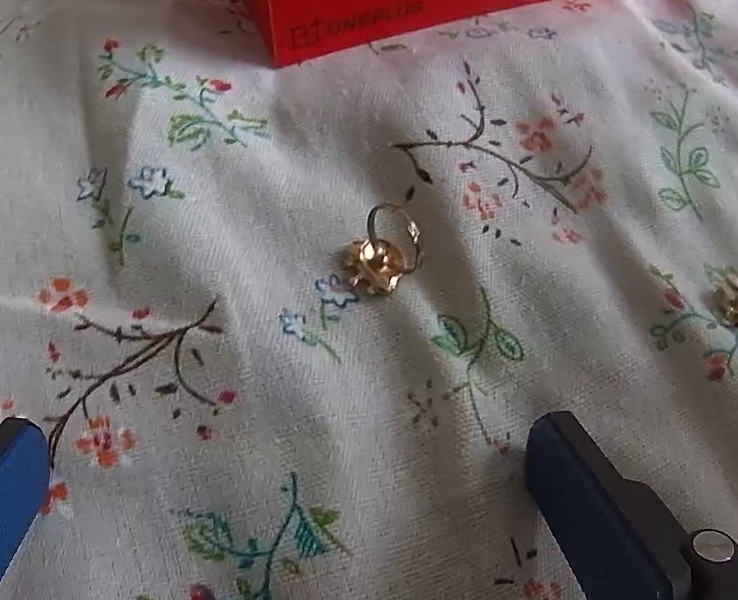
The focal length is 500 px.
The spot at (162, 451) closer than 6 cm to the lens?
No.
Estimate the distance that separates the spot at (734, 266) and the spot at (218, 522). (Unit: cm)
My estimate is 13.6 cm.
the camera and the spot at (145, 461) more than 19 cm apart?
No.
What distance separates the spot at (734, 266) from the camera? (Unit: cm)
The camera is 13.7 cm from the spot at (734, 266).
What distance is the spot at (103, 447) from the camera at? (Unit: cm)
Approximately 10.7 cm.
For this image, determine the depth of the spot at (292, 295). (Unit: cm)
Close to 12.6 cm.
Checking: how far is the spot at (42, 223) from my camera right now? (Unit: cm)
Its depth is about 12.6 cm.
